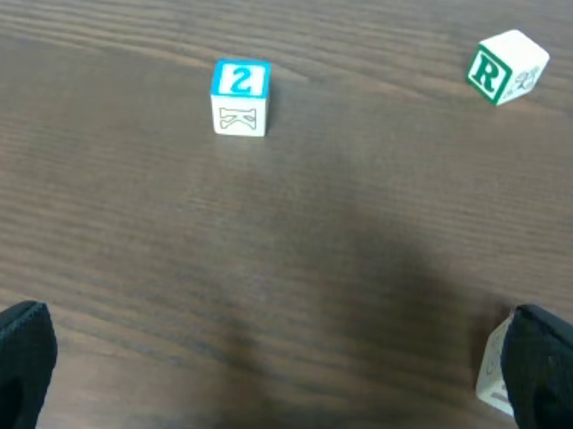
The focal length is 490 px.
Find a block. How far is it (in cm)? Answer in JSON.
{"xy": [508, 64], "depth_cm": 28.1}
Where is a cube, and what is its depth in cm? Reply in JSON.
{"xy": [491, 388], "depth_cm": 18.9}
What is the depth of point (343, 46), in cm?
33.2
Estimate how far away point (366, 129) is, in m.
0.286
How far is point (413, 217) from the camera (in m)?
0.249
